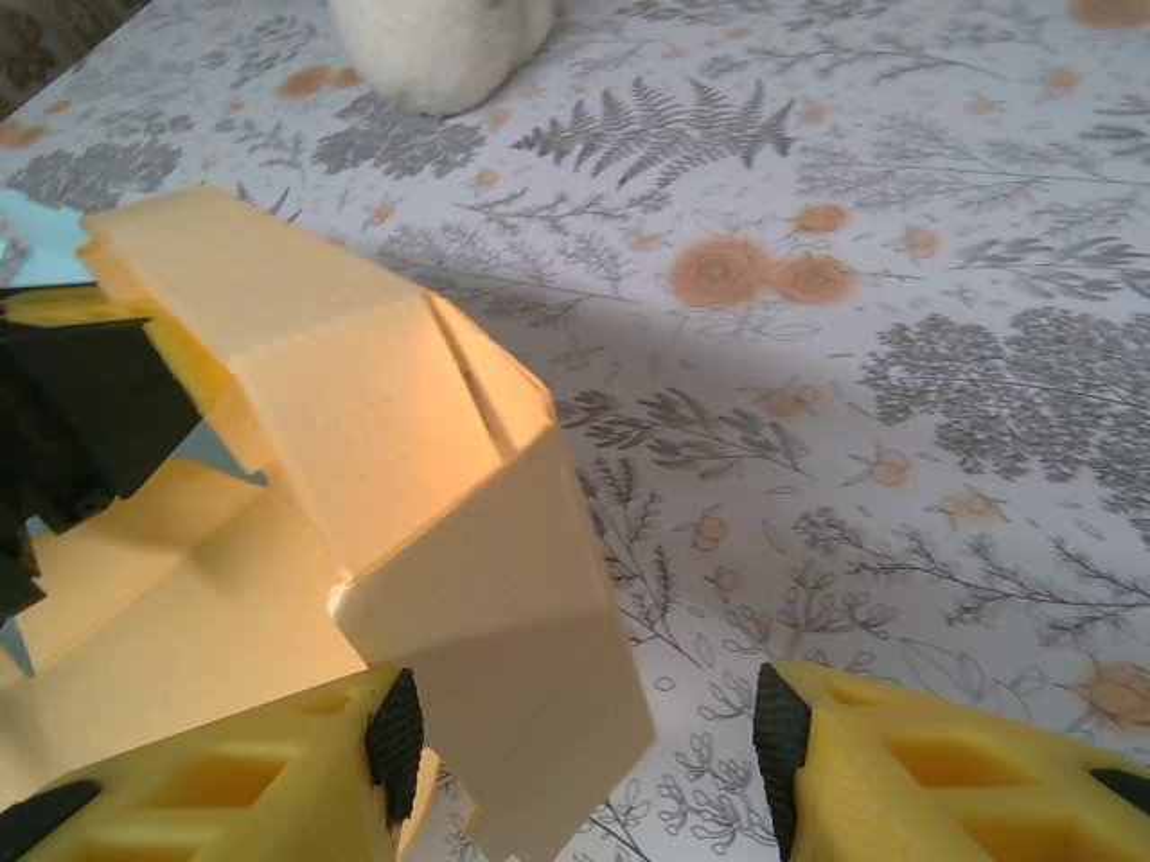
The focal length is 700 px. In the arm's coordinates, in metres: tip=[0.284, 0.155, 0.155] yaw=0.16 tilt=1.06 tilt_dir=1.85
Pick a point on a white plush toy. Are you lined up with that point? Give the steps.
White plush toy: at (433, 54)
Going straight down, the gripper lands at: (683, 819)
Error right in the image ~ -0.098 m
Error up in the image ~ 0.372 m
Image right, in the arm's axes = (cos(yaw), sin(yaw)) = (cos(0.16), sin(0.16)) = (0.987, 0.159)
Image up, in the arm's axes = (-sin(yaw), cos(yaw)) = (-0.159, 0.987)
Move = error right * image right + error up * image up = -0.098 * (0.987, 0.159) + 0.372 * (-0.159, 0.987) = (-0.156, 0.352) m
Target = tip + move = (0.284, 0.155) + (-0.156, 0.352) = (0.128, 0.507) m
Distance to move = sqrt((-0.156)**2 + 0.352**2) = 0.385 m
Lined up (within 0.02 m)? 0.385 >= 0.02, so no
